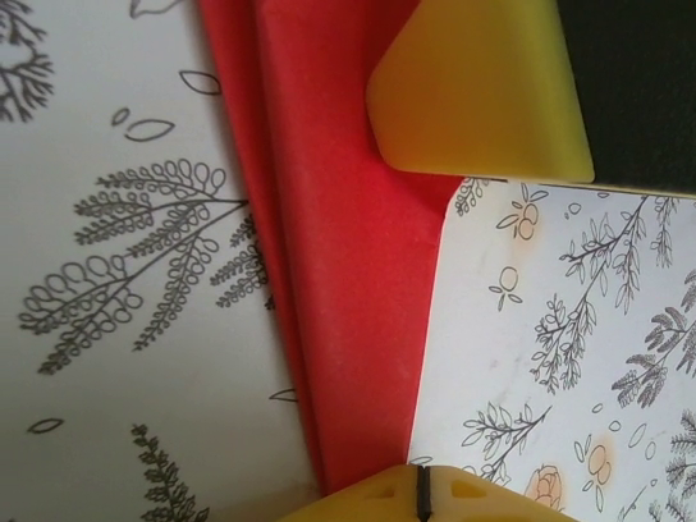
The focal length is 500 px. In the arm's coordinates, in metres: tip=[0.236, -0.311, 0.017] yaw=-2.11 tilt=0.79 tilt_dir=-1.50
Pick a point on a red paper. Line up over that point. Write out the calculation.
Red paper: at (362, 223)
Spot straight below the gripper: (409, 483)
Error right in the image ≈ -0.013 m
Error up in the image ≈ 0.049 m
Image right, in the arm's axes = (cos(yaw), sin(yaw)) = (cos(-2.11), sin(-2.11)) = (-0.513, -0.858)
Image up, in the arm's axes = (-sin(yaw), cos(yaw)) = (0.858, -0.513)
Move = error right × image right + error up × image up = -0.013 × (-0.513, -0.858) + 0.049 × (0.858, -0.513) = (0.049, -0.014) m
Goal = tip + move = (0.236, -0.311) + (0.049, -0.014) = (0.285, -0.325) m
Length of the move = √(0.049² + (-0.014)²) = 0.051 m
Lined up before moving (within 0.02 m)? 0.051 ≥ 0.02, so no
